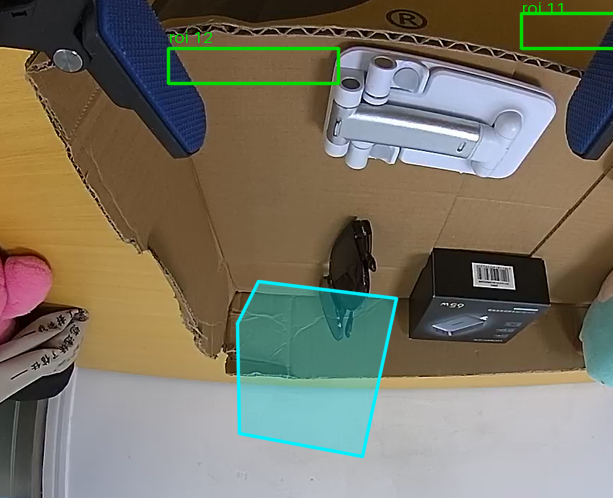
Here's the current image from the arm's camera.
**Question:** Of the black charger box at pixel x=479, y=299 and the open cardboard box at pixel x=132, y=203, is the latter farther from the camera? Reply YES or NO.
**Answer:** NO

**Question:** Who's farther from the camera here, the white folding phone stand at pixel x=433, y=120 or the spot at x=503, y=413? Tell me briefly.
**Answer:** The more distant is the spot at x=503, y=413.

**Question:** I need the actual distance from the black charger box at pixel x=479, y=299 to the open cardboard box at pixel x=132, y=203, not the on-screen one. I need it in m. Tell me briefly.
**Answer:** Roughly 0.247 m in a straight line.

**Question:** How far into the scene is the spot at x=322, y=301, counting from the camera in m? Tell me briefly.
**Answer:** 0.385 m.

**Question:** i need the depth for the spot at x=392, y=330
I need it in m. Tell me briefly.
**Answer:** Roughly 0.398 m.

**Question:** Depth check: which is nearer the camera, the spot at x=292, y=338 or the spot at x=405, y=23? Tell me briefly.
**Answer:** The spot at x=405, y=23 is closer.

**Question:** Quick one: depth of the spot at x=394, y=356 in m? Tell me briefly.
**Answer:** I'd say 0.391 m.

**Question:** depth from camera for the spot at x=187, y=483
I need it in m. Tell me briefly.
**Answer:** Close to 0.749 m.

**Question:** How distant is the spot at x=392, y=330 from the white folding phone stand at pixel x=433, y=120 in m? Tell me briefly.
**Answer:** Estimated: 0.255 m.

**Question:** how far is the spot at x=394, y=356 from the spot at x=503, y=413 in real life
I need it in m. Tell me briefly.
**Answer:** Roughly 0.577 m in a straight line.

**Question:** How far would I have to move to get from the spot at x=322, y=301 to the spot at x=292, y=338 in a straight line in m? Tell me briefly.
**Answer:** About 0.048 m, straight-line.

